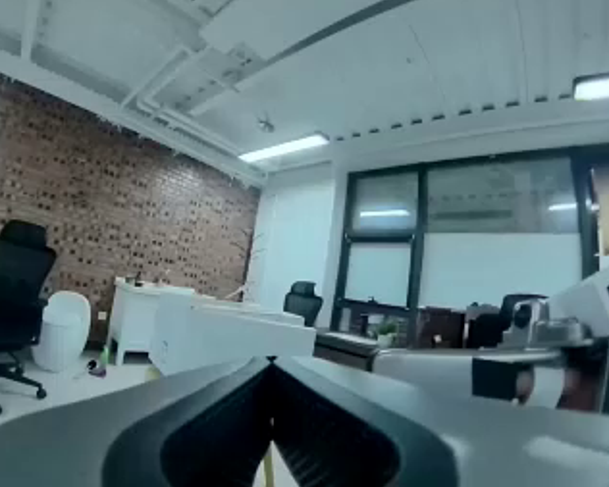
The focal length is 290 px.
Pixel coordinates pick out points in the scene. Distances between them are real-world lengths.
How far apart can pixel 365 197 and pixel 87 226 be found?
3.181 meters

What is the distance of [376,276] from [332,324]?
779 mm

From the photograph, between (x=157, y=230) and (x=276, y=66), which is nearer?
(x=276, y=66)

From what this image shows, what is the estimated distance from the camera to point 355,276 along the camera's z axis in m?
3.495

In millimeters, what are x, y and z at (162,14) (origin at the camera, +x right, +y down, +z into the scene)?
(-1061, -1754, 1686)

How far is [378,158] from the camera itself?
132.90 inches

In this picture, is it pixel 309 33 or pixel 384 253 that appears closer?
pixel 309 33

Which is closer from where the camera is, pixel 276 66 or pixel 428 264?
pixel 276 66

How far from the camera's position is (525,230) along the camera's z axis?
2.564 meters

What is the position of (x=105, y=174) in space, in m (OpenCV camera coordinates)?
(-2.073, -0.706, 2.579)

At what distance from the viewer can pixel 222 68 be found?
2345 mm

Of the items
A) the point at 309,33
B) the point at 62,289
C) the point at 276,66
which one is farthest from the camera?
the point at 62,289

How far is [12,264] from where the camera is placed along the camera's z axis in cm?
143.8

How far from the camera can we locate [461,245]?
9.509ft

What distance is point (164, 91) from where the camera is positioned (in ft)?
8.925

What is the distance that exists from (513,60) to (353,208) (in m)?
2.358

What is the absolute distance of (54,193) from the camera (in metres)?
2.198

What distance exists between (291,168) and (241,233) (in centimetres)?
116.5

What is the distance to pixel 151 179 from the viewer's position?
3002 mm

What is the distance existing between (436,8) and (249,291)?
372.2 cm

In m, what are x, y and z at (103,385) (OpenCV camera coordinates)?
(-1.608, 1.198, 1.945)

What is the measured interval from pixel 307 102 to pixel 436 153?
152.7cm

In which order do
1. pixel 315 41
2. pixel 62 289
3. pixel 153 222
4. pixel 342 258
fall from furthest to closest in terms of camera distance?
pixel 342 258, pixel 153 222, pixel 62 289, pixel 315 41
